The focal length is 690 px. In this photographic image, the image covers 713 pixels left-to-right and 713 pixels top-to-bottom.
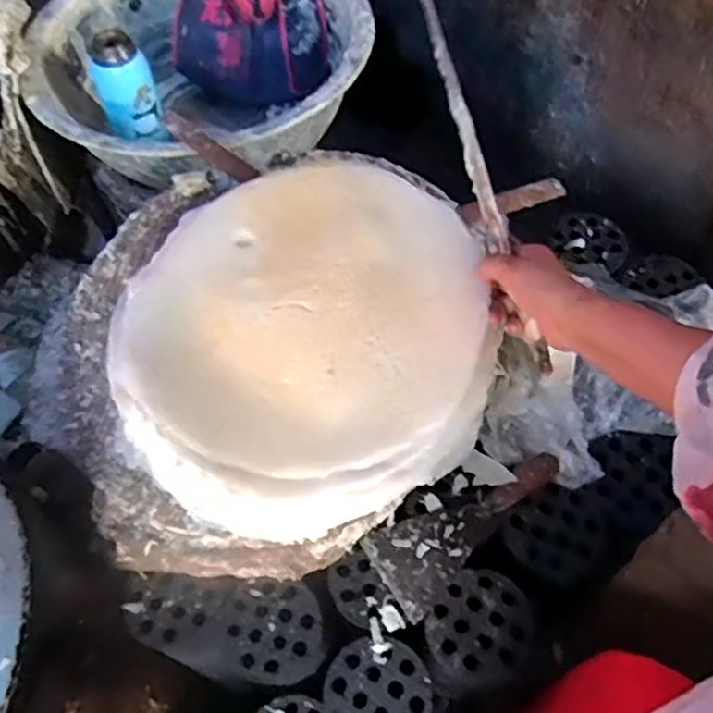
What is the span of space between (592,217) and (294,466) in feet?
1.69

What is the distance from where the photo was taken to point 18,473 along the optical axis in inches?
26.32

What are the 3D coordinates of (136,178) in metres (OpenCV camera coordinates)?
(-0.324, -0.261, 1.007)

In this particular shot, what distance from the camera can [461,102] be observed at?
24.28 inches

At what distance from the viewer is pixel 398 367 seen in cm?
61.3

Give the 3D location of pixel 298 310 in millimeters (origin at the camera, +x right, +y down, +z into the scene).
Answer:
(-54, -43, 640)

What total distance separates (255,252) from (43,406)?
11.22 inches

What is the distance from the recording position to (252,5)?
1024 mm

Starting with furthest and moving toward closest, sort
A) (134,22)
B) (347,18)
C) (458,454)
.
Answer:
(134,22) → (347,18) → (458,454)

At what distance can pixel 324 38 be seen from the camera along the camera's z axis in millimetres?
1088

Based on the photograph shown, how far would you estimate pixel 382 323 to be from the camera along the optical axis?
62.9 cm

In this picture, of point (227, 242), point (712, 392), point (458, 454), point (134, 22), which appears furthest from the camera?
point (134, 22)

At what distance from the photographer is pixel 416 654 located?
636 mm

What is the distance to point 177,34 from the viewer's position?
1091mm

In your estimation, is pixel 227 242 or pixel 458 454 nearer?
pixel 458 454

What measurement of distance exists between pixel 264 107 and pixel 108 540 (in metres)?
0.75

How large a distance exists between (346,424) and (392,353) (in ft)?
0.25

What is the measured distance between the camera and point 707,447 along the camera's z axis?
41.2 centimetres

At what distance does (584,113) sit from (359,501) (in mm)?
1263

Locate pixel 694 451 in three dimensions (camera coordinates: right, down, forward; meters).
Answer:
(0.209, 0.059, 0.424)

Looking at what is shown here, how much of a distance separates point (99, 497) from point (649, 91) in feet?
4.14

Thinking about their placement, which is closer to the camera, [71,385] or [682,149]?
[71,385]

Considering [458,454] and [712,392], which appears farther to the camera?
[458,454]
